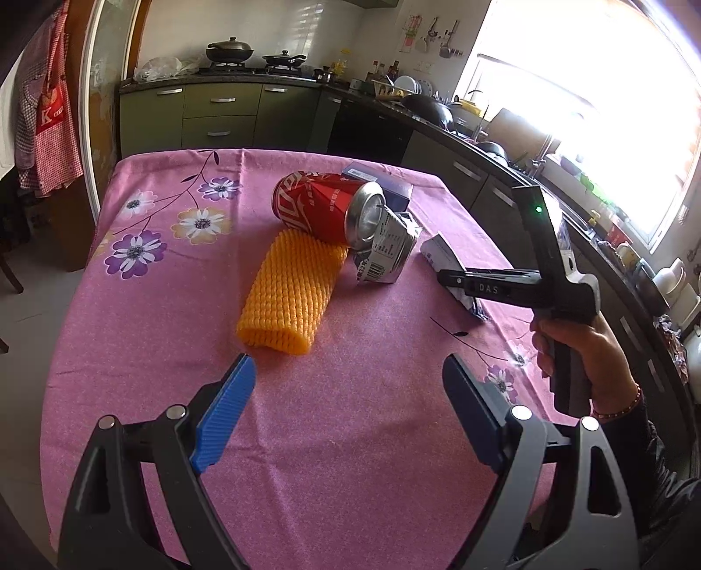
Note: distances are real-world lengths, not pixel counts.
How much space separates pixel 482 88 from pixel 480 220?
1103mm

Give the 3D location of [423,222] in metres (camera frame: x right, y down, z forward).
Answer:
(0.120, -0.103, 0.410)

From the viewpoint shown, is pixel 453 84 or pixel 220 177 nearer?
pixel 220 177

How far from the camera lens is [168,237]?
240 millimetres

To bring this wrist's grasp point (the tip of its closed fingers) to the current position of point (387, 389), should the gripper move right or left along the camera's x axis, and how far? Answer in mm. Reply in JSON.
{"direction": "right", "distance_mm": 31}

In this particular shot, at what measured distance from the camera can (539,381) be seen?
0.796 ft

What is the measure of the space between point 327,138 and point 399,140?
2.069 ft

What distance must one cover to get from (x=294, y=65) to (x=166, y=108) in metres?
0.917

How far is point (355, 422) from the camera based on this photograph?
17.2 centimetres

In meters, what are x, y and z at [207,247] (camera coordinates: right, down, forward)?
(-0.143, -0.040, 0.247)

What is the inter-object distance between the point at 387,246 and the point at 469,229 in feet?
0.965

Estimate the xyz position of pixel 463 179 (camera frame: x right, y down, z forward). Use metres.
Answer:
(0.424, -0.393, 0.871)

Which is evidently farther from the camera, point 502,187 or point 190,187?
point 502,187

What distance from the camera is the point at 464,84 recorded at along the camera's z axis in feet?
3.969

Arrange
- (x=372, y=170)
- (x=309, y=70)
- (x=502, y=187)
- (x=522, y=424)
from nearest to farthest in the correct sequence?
(x=522, y=424) < (x=372, y=170) < (x=502, y=187) < (x=309, y=70)

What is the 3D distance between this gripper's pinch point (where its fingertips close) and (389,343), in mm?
106

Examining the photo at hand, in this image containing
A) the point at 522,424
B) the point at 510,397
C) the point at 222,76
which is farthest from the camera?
the point at 222,76

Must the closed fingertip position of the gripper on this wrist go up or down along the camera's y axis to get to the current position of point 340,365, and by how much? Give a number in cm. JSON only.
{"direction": "down", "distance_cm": 2.5}

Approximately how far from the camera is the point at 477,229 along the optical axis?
18.50 inches

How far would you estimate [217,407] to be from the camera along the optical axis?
0.078 meters

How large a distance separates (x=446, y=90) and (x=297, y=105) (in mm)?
964

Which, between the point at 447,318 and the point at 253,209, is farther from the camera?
the point at 253,209

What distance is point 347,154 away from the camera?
1380mm

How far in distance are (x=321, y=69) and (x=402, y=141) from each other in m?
1.215

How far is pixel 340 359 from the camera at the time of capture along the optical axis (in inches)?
8.10

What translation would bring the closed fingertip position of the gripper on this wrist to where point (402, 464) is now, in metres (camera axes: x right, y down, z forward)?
(0.039, 0.089, 0.026)

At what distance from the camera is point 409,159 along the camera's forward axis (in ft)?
3.453
